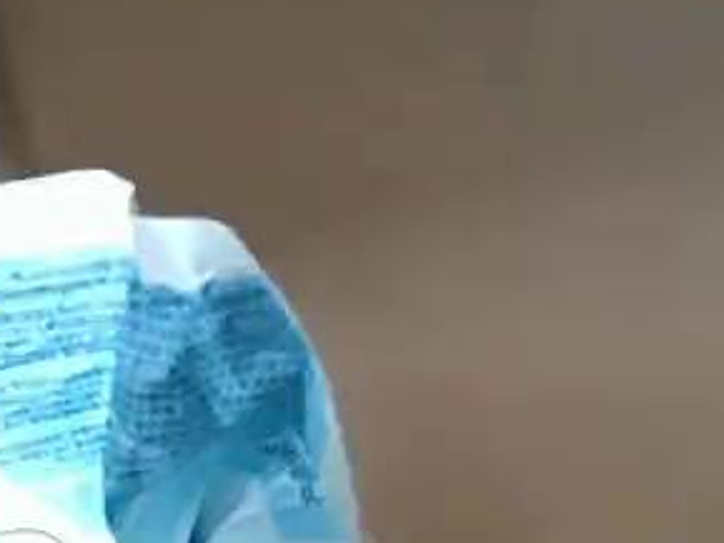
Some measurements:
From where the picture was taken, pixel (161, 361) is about 12.6 cm away.
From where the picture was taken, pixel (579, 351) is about 29.5 cm away.
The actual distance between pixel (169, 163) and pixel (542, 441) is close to 15.0 cm.
